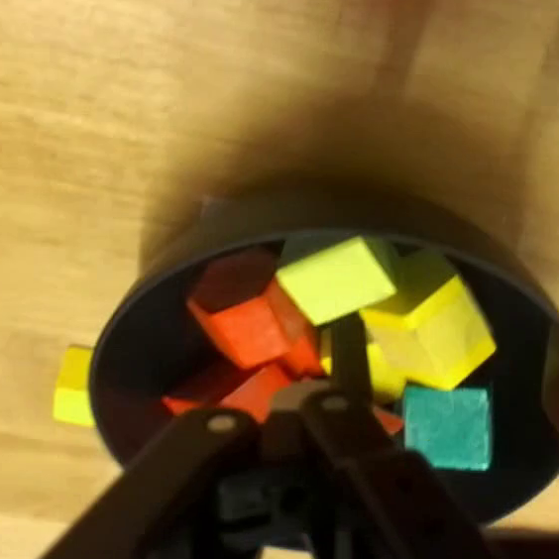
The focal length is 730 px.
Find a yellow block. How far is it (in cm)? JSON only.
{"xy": [425, 325], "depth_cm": 25.2}
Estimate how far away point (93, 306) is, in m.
0.305
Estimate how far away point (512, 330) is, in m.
0.271
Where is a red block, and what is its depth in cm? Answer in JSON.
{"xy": [253, 322], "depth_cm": 25.6}
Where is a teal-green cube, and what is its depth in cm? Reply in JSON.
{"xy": [447, 414], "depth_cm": 27.9}
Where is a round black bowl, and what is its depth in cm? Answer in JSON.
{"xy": [152, 345], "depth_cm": 26.7}
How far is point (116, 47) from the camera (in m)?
0.230
